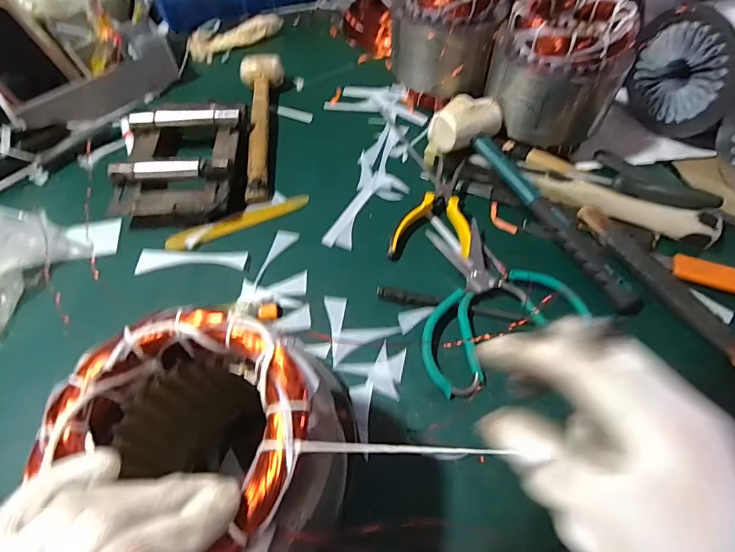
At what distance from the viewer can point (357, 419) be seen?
0.389m

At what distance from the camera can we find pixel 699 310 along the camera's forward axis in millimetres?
414

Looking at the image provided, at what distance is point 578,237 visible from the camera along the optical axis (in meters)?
0.449

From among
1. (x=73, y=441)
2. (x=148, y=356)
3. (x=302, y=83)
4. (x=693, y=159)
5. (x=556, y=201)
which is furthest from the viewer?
(x=302, y=83)

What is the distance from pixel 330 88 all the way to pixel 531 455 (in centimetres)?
61.1

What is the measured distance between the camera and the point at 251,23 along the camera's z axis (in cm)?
71.6

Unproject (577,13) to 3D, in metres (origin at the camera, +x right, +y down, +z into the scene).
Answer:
(0.252, -0.315, 0.505)

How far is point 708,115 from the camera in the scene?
20.85 inches

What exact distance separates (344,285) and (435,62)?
34.3 cm

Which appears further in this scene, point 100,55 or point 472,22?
point 100,55

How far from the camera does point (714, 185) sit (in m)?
0.547

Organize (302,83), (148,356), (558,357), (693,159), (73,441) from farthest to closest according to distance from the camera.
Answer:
(302,83), (693,159), (148,356), (73,441), (558,357)

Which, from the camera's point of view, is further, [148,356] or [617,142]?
[617,142]

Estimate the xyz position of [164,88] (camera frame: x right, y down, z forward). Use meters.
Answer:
(-0.312, -0.290, 0.663)

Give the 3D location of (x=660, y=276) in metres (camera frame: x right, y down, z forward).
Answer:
(0.289, -0.001, 0.430)

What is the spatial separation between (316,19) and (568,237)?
62.0cm

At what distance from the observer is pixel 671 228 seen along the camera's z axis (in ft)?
1.534

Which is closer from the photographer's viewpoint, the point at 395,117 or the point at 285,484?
the point at 285,484

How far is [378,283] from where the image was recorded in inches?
18.42

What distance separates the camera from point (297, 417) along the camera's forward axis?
225mm

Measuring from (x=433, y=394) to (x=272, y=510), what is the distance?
215 mm

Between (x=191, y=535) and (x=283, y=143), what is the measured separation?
507 mm

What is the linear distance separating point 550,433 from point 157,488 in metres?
0.171
